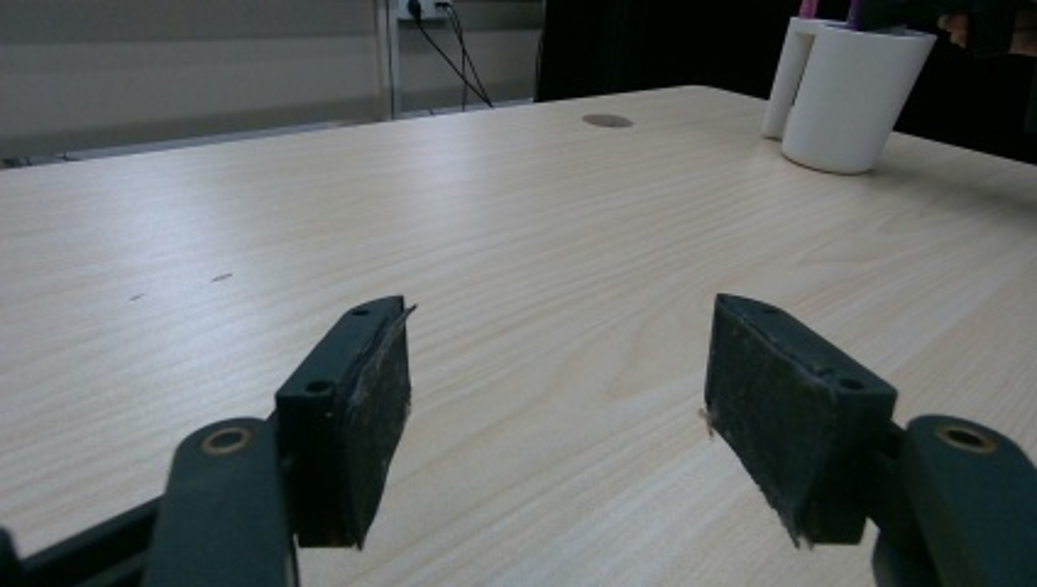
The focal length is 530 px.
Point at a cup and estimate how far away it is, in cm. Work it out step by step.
Position in the image: (847, 69)
Edges: (824, 171), (860, 34)
Size in pixels = √((860 - 824)² + (171 - 34)²) = 142 px
Real size ≈ 9.5 cm
Distance = focal length · real size / size in pixels = 530 · 9.5 / 142 = 35.5 cm
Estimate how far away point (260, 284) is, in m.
0.233
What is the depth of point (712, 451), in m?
0.170
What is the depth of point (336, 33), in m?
1.434
